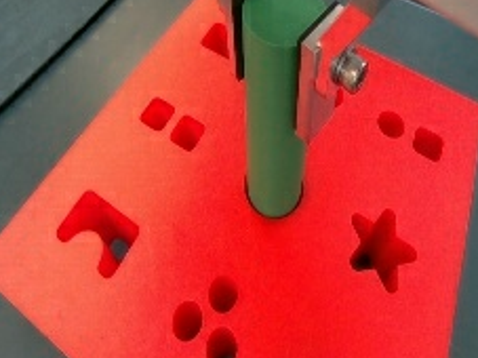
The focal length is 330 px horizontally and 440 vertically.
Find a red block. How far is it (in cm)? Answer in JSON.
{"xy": [144, 257], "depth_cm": 17.4}
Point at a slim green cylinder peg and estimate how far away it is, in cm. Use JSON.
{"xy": [276, 15], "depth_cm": 12.2}
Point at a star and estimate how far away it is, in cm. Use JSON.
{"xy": [380, 251], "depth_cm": 20.3}
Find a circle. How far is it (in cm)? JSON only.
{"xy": [188, 319], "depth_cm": 17.1}
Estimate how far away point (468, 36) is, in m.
0.34
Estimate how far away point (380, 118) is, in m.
0.23
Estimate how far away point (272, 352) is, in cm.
15.5
